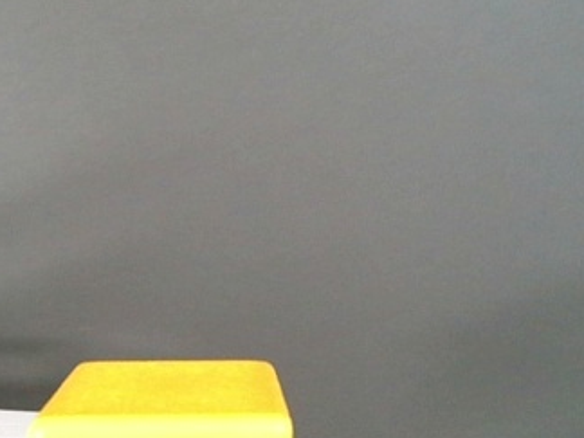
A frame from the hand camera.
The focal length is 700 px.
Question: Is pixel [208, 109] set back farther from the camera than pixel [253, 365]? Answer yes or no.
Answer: Yes

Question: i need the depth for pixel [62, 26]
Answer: About 48.5 centimetres

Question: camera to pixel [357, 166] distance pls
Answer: About 51.6 centimetres

